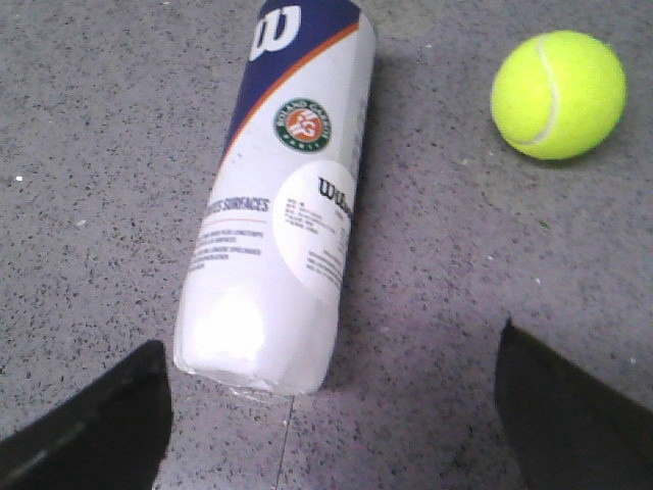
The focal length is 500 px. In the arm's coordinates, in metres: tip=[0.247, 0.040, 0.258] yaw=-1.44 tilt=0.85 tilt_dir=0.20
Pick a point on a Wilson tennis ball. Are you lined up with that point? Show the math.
Wilson tennis ball: pixel (558, 89)
Going straight down, the gripper lands at: (362, 439)
Gap right in the image ~ 0.108 m
Gap up in the image ~ 0.154 m
Image right, in the arm's axes = (cos(yaw), sin(yaw)) = (cos(-1.44), sin(-1.44)) = (0.130, -0.991)
Image up, in the arm's axes = (-sin(yaw), cos(yaw)) = (0.991, 0.130)
Move = gap right * image right + gap up * image up = 0.108 * (0.130, -0.991) + 0.154 * (0.991, 0.130) = (0.167, -0.087) m
Target = tip + move = (0.247, 0.040) + (0.167, -0.087) = (0.414, -0.047) m
Length of the move = sqrt(0.167**2 + (-0.087)**2) = 0.188 m
Lined up (within 0.02 m)? 0.188 >= 0.02, so no
